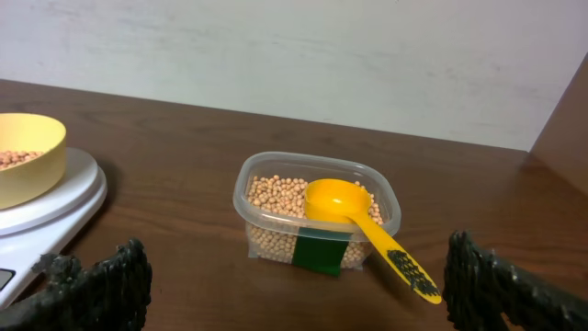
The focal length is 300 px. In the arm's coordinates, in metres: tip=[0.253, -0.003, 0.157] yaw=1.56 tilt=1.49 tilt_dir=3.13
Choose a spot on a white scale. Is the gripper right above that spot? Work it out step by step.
White scale: pixel (41, 223)
Going straight down, the gripper lands: below the picture
Error right in the picture ≈ -0.212 m
Error up in the picture ≈ 0.138 m
Picture right, in the arm's axes = (cos(yaw), sin(yaw)) = (cos(1.56), sin(1.56)) = (0.011, 1.000)
Picture up, in the arm's axes = (-sin(yaw), cos(yaw)) = (-1.000, 0.011)
Move = error right × picture right + error up × picture up = -0.212 × (0.011, 1.000) + 0.138 × (-1.000, 0.011) = (-0.140, -0.210) m
Goal = tip + move = (0.253, -0.003) + (-0.140, -0.210) = (0.113, -0.213) m
Distance to move = √((-0.140)² + (-0.210)²) = 0.252 m
Lined up (within 0.02 m)? 0.252 ≥ 0.02, so no
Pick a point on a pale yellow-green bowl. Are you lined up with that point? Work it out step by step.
Pale yellow-green bowl: pixel (31, 132)
Going straight down, the gripper lands: below the picture
Error right in the picture ≈ -0.270 m
Error up in the picture ≈ 0.221 m
Picture right, in the arm's axes = (cos(yaw), sin(yaw)) = (cos(1.56), sin(1.56)) = (0.011, 1.000)
Picture up, in the arm's axes = (-sin(yaw), cos(yaw)) = (-1.000, 0.011)
Move = error right × picture right + error up × picture up = -0.270 × (0.011, 1.000) + 0.221 × (-1.000, 0.011) = (-0.224, -0.268) m
Goal = tip + move = (0.253, -0.003) + (-0.224, -0.268) = (0.029, -0.271) m
Distance to move = √((-0.224)² + (-0.268)²) = 0.349 m
Lined up (within 0.02 m)? 0.349 ≥ 0.02, so no
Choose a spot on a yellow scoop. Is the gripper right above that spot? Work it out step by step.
Yellow scoop: pixel (337, 203)
Going straight down, the gripper lands: below the picture
Error right in the picture ≈ 0.053 m
Error up in the picture ≈ 0.165 m
Picture right, in the arm's axes = (cos(yaw), sin(yaw)) = (cos(1.56), sin(1.56)) = (0.011, 1.000)
Picture up, in the arm's axes = (-sin(yaw), cos(yaw)) = (-1.000, 0.011)
Move = error right × picture right + error up × picture up = 0.053 × (0.011, 1.000) + 0.165 × (-1.000, 0.011) = (-0.164, 0.055) m
Goal = tip + move = (0.253, -0.003) + (-0.164, 0.055) = (0.089, 0.052) m
Distance to move = √((-0.164)² + 0.055²) = 0.173 m
Lined up (within 0.02 m)? 0.173 ≥ 0.02, so no
